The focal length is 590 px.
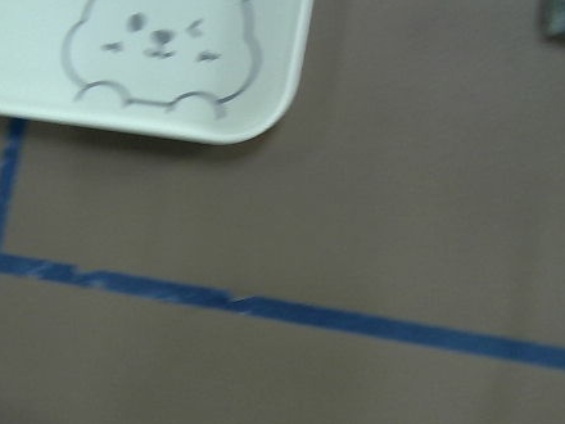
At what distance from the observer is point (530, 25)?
0.925ft

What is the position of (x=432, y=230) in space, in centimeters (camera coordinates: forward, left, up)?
(27.8, -6.9, -0.9)

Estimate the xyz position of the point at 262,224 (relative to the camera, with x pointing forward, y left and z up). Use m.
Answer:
(0.287, 0.010, -0.006)

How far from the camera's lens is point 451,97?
28.3 cm

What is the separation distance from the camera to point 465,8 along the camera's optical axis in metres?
0.29

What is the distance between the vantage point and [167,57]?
29.6 centimetres

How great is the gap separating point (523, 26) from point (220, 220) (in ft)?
0.56

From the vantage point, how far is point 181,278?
288 mm

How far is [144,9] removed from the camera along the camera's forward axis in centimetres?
30.0

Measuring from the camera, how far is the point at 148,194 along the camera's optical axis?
0.29 meters

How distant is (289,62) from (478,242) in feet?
0.40

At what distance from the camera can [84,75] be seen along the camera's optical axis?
0.30m

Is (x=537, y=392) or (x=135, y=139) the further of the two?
(x=135, y=139)

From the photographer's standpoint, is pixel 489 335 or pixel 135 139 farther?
pixel 135 139

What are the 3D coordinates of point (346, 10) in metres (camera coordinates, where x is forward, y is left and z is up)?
(0.291, -0.031, 0.099)

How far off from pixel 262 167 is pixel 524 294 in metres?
0.13

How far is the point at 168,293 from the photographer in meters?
0.29

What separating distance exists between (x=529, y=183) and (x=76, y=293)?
22.3cm

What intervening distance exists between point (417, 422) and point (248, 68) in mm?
183

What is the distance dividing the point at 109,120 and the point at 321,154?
0.350 feet
